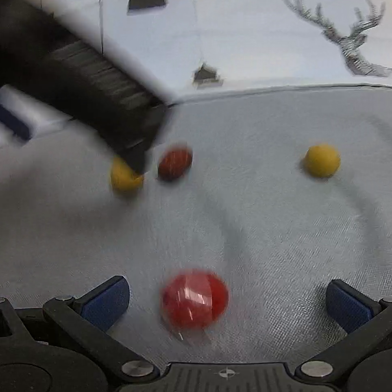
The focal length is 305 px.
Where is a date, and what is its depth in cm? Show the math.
Pixel: (174, 163)
Edges: (163, 181), (186, 145)
Size in pixels = √((186 − 163)² + (181 − 145)²) = 43 px
Actual size ≈ 3.3 cm
Distance = focal length × actual size ÷ size in pixels = 305 × 3.3 ÷ 43 = 23.4 cm
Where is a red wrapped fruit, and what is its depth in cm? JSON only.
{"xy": [195, 299], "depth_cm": 13.4}
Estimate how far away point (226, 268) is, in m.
0.17
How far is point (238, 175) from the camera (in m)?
0.22
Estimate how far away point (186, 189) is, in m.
0.22
